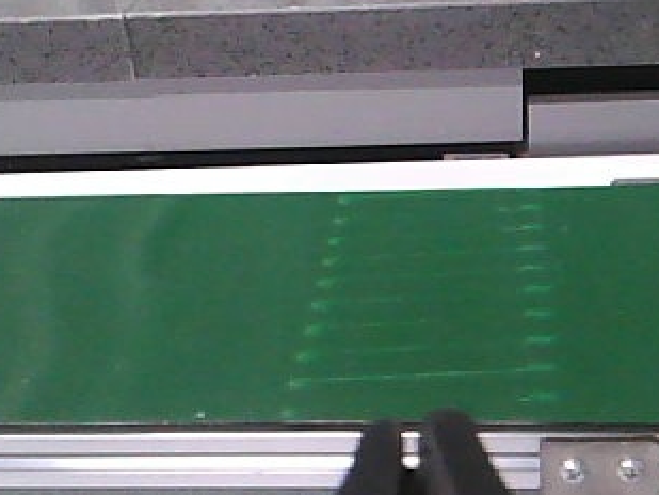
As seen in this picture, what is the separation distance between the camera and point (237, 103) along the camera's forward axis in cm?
61.4

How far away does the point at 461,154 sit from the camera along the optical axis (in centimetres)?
62.2

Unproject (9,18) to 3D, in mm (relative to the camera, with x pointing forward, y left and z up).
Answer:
(598, 177, 128)

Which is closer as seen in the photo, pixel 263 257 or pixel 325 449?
pixel 325 449

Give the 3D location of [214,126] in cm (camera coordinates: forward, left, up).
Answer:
(62.4, 6.8, 7.1)

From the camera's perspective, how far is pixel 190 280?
0.378m

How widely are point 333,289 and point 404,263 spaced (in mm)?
28

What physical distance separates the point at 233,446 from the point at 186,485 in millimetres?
19

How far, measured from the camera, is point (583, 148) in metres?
0.609

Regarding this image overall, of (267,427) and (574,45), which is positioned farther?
(574,45)

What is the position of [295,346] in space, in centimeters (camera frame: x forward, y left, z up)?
(33.6, 1.1, -3.1)

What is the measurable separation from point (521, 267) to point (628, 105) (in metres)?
0.266

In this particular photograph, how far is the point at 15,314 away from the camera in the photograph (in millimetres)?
370

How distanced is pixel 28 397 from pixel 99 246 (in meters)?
0.092

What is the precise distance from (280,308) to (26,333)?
83mm

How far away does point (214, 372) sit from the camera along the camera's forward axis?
1.077ft

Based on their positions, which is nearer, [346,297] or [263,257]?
[346,297]

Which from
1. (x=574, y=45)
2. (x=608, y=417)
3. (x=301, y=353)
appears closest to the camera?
(x=608, y=417)

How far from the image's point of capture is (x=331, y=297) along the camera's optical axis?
1.179 feet

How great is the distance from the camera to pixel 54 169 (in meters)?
0.644

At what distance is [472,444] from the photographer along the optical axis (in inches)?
4.05

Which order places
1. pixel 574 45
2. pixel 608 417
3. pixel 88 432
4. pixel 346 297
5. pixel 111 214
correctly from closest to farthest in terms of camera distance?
pixel 608 417 < pixel 88 432 < pixel 346 297 < pixel 111 214 < pixel 574 45

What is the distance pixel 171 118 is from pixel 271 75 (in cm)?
7.0
